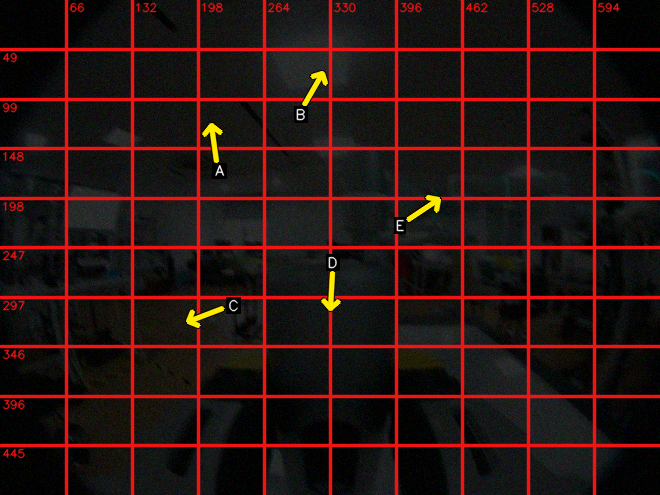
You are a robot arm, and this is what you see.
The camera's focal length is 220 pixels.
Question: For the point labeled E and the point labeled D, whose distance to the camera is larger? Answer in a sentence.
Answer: Between the point labeled E and the point labeled D, the greater distance from the camera belongs to the point labeled E.

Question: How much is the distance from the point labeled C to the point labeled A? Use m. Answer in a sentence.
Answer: The point labeled C and the point labeled A sit about 2.63 m from each other.

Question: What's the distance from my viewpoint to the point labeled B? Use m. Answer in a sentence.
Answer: The point labeled B appears at a camera distance of 1.45 m.

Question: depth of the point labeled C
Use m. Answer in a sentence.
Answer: The point labeled C is at a depth of 2.36 m.

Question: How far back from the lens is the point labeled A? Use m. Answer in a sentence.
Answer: In camera coordinates, the point labeled A has a depth of 2.17 m.

